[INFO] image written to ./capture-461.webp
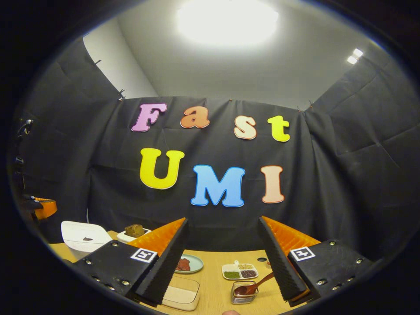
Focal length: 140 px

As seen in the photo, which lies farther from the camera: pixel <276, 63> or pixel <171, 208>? That's pixel <276, 63>.
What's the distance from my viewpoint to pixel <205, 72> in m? I'd estimate 1.96 metres.
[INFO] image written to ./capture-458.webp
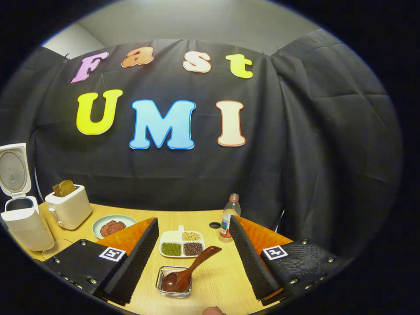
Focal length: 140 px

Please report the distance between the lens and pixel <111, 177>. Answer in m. 0.63 metres.
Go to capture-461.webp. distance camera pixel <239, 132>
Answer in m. Close to 1.03 metres.
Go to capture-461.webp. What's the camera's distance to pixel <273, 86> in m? Depth: 1.95 metres.
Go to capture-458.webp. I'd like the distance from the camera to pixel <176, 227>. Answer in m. Depth: 0.50 metres.
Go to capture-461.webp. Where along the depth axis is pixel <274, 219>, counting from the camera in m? About 0.80 metres.
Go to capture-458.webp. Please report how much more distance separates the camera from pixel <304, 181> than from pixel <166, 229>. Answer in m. By about 0.08 metres.
